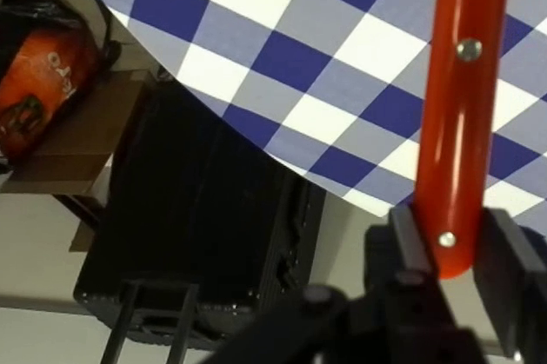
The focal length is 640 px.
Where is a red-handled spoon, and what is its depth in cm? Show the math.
Location: (463, 92)
Edges: (429, 67), (497, 75)
Apparent size = √((497 - 429)² + (75 - 67)²) = 68 px
Real size ≈ 1.6 cm
Depth = focal length × real size / apparent size = 640 × 1.6 / 68 = 15.1 cm
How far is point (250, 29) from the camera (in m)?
0.385
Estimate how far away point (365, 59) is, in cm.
38.7
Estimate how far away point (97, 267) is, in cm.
123.6
